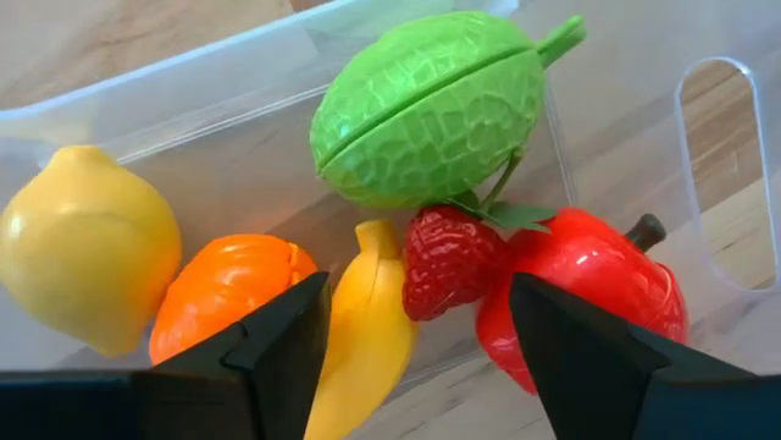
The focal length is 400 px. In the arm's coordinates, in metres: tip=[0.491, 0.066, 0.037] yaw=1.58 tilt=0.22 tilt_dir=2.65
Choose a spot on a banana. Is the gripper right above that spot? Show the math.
Banana: pixel (365, 336)
Going straight down, the gripper lands at: (426, 286)
Offset right in the image ~ -0.017 m
Offset up in the image ~ -0.017 m
Image right, in the arm's axes = (cos(yaw), sin(yaw)) = (cos(1.58), sin(1.58)) = (-0.009, 1.000)
Image up, in the arm's axes = (-sin(yaw), cos(yaw)) = (-1.000, -0.009)
Move = offset right * image right + offset up * image up = -0.017 * (-0.009, 1.000) + (-0.017) * (-1.000, -0.009) = (0.017, -0.017) m
Target = tip + move = (0.491, 0.066) + (0.017, -0.017) = (0.508, 0.049) m
Length of the move = sqrt(0.017**2 + (-0.017)**2) = 0.024 m
Lined up (within 0.02 m)? 0.024 >= 0.02, so no
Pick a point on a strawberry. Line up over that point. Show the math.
Strawberry: pixel (452, 259)
Going straight down, the gripper lands at: (426, 286)
Offset right in the image ~ 0.007 m
Offset up in the image ~ 0.009 m
Image right, in the arm's axes = (cos(yaw), sin(yaw)) = (cos(1.58), sin(1.58)) = (-0.009, 1.000)
Image up, in the arm's axes = (-sin(yaw), cos(yaw)) = (-1.000, -0.009)
Move = offset right * image right + offset up * image up = 0.007 * (-0.009, 1.000) + 0.009 * (-1.000, -0.009) = (-0.009, 0.007) m
Target = tip + move = (0.491, 0.066) + (-0.009, 0.007) = (0.482, 0.073) m
Length of the move = sqrt((-0.009)**2 + 0.007**2) = 0.011 m
Lined up before the move (within 0.02 m)? 0.011 < 0.02, so yes
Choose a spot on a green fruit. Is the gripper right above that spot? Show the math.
Green fruit: pixel (426, 110)
Going straight down, the gripper lands at: (426, 286)
Offset right in the image ~ -0.003 m
Offset up in the image ~ 0.048 m
Image right, in the arm's axes = (cos(yaw), sin(yaw)) = (cos(1.58), sin(1.58)) = (-0.009, 1.000)
Image up, in the arm's axes = (-sin(yaw), cos(yaw)) = (-1.000, -0.009)
Move = offset right * image right + offset up * image up = -0.003 * (-0.009, 1.000) + 0.048 * (-1.000, -0.009) = (-0.048, -0.003) m
Target = tip + move = (0.491, 0.066) + (-0.048, -0.003) = (0.443, 0.063) m
Length of the move = sqrt((-0.048)**2 + (-0.003)**2) = 0.048 m
Lined up (within 0.02 m)? 0.048 >= 0.02, so no
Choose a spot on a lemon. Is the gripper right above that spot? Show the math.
Lemon: pixel (84, 245)
Going straight down, the gripper lands at: (426, 286)
Offset right in the image ~ -0.093 m
Offset up in the image ~ 0.015 m
Image right, in the arm's axes = (cos(yaw), sin(yaw)) = (cos(1.58), sin(1.58)) = (-0.009, 1.000)
Image up, in the arm's axes = (-sin(yaw), cos(yaw)) = (-1.000, -0.009)
Move = offset right * image right + offset up * image up = -0.093 * (-0.009, 1.000) + 0.015 * (-1.000, -0.009) = (-0.014, -0.093) m
Target = tip + move = (0.491, 0.066) + (-0.014, -0.093) = (0.477, -0.027) m
Length of the move = sqrt((-0.014)**2 + (-0.093)**2) = 0.094 m
Lined up (within 0.02 m)? 0.094 >= 0.02, so no
